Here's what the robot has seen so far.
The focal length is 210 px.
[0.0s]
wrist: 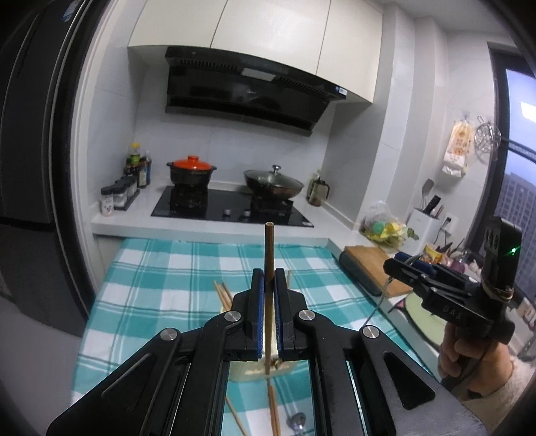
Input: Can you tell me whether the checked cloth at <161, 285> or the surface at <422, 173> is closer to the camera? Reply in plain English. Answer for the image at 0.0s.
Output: The checked cloth at <161, 285> is the nearer one.
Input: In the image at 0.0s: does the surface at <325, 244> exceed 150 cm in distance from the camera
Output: no
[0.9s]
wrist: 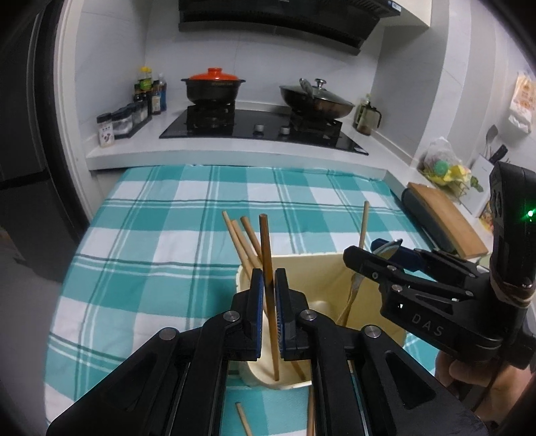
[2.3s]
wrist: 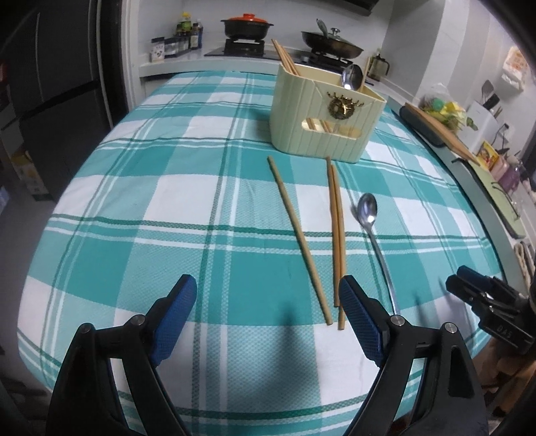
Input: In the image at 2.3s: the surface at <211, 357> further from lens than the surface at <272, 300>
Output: no
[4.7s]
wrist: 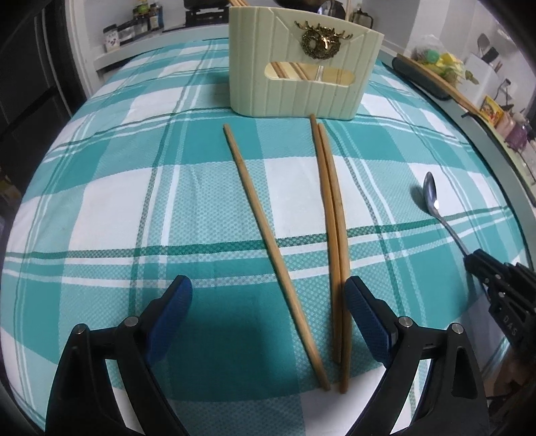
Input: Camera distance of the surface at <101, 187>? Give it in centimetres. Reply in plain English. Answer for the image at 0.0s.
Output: Close to 66.0 cm.
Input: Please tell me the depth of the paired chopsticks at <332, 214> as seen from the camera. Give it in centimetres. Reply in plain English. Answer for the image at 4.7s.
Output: It's about 14.3 cm away.
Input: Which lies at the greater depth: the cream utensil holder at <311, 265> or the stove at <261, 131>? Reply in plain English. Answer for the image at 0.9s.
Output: The stove is the farther one.
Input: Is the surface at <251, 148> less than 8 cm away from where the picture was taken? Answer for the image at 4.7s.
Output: no
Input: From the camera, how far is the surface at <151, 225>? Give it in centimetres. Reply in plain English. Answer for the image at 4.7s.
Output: 13.3 cm or so.
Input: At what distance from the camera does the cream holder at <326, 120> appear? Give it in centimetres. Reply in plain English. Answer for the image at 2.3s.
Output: The cream holder at <326, 120> sits about 26.2 cm away.
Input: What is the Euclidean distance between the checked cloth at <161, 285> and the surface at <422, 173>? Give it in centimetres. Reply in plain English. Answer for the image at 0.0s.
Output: Around 125.8 cm.
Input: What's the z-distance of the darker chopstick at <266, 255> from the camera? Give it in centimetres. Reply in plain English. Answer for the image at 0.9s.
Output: 13.5 cm, roughly.
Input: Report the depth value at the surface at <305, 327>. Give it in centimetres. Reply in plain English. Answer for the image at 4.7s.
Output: 10.6 cm from the camera.
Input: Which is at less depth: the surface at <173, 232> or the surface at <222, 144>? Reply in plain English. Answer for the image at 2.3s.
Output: That would be the surface at <173, 232>.
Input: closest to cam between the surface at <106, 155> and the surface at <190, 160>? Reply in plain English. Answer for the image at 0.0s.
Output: The surface at <106, 155> is closest.
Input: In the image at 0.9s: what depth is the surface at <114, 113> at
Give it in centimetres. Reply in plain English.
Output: I'd say 49.3 cm.
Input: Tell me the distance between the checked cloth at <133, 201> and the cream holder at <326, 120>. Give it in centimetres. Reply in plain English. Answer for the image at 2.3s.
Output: Best guess: 27.8 cm.
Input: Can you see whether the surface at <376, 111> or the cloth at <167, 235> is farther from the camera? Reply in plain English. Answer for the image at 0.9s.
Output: The surface at <376, 111> is further away.
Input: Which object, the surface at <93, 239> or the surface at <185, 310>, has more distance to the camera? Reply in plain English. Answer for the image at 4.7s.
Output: The surface at <93, 239>.
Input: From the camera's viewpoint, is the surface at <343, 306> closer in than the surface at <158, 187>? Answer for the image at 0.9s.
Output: yes
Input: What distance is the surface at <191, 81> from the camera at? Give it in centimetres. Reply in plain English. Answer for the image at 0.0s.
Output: Somewhere near 80.4 cm.
